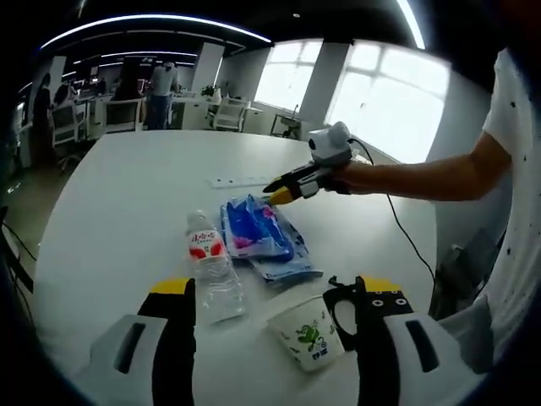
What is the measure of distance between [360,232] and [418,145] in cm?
221.5

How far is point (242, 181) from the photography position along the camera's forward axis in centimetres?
50.0

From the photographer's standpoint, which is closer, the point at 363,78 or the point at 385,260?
the point at 385,260

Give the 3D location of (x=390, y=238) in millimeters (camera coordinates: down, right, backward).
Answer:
(119, 365, -475)

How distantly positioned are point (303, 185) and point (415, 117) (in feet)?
8.283

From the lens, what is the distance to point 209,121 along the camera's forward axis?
2.771 meters

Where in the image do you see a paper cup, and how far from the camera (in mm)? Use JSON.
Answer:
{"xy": [308, 331], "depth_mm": 147}

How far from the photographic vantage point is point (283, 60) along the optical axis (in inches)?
127.16

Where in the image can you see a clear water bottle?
(211, 267)

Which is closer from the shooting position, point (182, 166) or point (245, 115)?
point (182, 166)

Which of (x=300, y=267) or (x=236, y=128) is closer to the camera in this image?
(x=300, y=267)

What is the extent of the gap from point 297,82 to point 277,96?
2.110 feet

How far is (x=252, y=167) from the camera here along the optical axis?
24.14 inches

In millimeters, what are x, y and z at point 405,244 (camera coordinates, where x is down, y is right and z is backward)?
(146, 438, -471)

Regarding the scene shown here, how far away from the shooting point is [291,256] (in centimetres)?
30.1

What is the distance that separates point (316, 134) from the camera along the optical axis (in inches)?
12.09

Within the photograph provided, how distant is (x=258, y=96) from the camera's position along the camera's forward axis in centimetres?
404.9

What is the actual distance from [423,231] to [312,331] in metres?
0.817

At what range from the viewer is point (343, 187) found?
0.343 m
